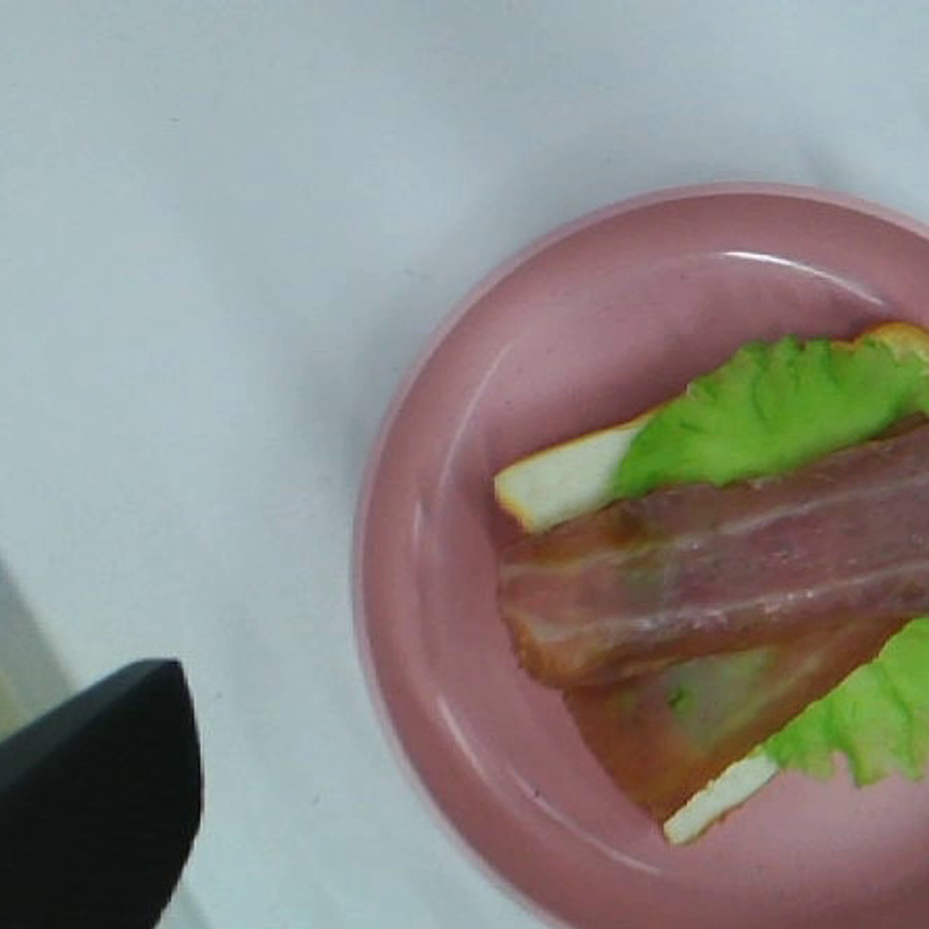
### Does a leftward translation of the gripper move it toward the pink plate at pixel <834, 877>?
no

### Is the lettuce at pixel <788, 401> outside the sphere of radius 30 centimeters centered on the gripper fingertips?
no

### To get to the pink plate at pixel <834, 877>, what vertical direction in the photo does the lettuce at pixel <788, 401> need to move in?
down

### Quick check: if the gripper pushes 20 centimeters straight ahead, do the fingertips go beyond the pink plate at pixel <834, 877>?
yes

